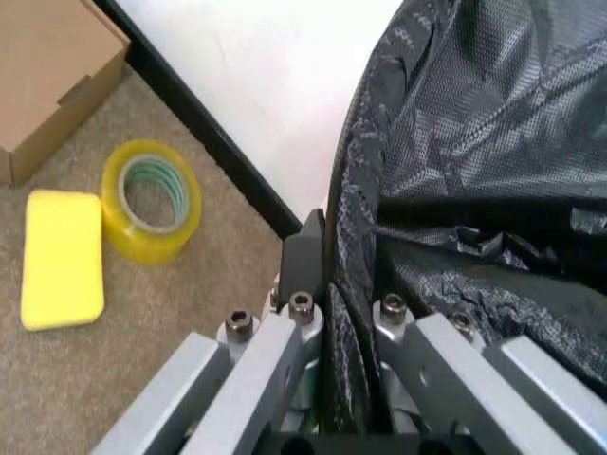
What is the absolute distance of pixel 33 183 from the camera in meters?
0.347

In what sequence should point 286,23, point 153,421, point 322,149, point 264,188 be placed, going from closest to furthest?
point 153,421, point 286,23, point 322,149, point 264,188

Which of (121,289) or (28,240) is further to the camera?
(121,289)

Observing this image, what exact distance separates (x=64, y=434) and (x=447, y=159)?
0.387 meters

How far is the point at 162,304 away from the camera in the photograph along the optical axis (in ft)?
1.303

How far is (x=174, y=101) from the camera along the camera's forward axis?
0.478 meters

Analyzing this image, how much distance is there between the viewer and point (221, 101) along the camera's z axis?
1.501ft

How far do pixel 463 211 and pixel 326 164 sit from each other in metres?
0.294

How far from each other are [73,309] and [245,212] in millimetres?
262

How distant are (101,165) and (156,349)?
0.640 ft

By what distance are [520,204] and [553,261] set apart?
3.8 centimetres

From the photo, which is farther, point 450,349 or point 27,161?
point 27,161

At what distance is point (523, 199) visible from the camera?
165 millimetres

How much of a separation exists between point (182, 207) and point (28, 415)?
0.741 ft

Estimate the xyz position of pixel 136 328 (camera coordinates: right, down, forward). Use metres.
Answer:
(-0.200, 0.089, 0.370)

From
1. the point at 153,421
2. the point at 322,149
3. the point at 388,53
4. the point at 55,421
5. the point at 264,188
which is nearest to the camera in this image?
the point at 153,421

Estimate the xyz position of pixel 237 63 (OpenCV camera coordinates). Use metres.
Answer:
(-0.086, -0.171, 0.417)

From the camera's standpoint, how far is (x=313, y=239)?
0.115m

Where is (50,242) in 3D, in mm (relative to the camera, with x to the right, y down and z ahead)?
(-262, 9, 318)

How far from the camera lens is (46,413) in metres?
0.299

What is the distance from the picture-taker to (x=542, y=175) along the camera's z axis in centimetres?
16.1

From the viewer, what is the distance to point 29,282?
0.299 metres

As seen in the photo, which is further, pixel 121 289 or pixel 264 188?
pixel 264 188
